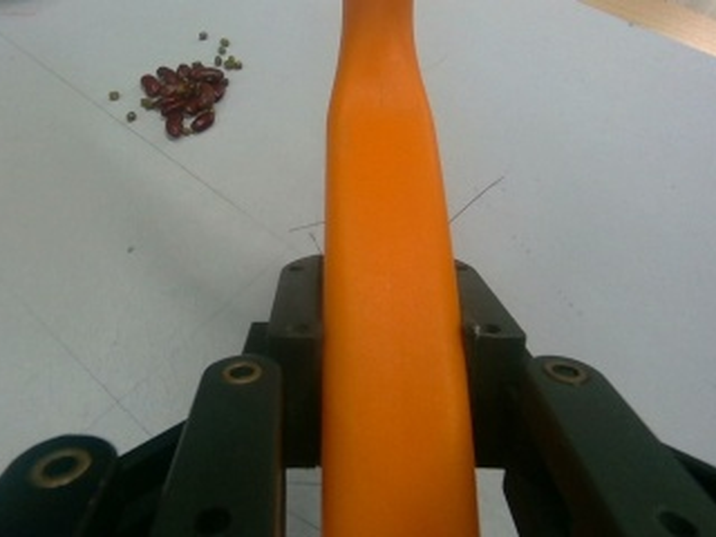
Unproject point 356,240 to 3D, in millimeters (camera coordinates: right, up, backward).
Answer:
(0, 5, -88)

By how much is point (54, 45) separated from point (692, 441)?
0.37m

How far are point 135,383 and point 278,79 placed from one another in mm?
186

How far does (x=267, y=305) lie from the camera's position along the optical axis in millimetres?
199

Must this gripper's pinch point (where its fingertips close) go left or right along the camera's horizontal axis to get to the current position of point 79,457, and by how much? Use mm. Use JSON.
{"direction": "left", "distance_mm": 36}

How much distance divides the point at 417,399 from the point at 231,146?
0.20 metres

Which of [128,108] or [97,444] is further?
[128,108]

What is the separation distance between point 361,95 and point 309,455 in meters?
0.08

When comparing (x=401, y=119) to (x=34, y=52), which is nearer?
(x=401, y=119)

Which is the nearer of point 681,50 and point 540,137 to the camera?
point 540,137

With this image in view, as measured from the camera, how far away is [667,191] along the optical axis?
0.26 metres

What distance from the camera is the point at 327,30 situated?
0.31 m

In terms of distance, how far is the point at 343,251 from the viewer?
8.7 centimetres

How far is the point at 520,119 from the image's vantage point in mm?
278

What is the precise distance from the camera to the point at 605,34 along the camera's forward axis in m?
0.33

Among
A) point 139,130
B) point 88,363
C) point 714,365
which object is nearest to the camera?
point 88,363

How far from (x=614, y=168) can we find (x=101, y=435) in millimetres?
269

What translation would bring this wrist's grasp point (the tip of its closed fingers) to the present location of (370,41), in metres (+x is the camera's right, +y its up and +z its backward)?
(0.001, 0.062, -0.007)

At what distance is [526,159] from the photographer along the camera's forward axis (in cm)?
26.1

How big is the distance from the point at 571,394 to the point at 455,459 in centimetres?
1.8

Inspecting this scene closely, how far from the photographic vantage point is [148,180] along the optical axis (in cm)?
22.7

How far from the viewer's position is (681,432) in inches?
7.42

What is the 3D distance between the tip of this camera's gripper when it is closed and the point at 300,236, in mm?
112

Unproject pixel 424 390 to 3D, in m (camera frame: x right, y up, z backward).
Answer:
(0.010, -0.019, -0.075)

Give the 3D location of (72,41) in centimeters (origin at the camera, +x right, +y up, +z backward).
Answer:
(-17.0, 13.6, -27.9)

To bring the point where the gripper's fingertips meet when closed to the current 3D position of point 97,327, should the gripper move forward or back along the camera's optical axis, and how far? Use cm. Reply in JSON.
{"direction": "forward", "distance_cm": 7.2}

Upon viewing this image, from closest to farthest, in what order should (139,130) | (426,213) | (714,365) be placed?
(426,213)
(714,365)
(139,130)
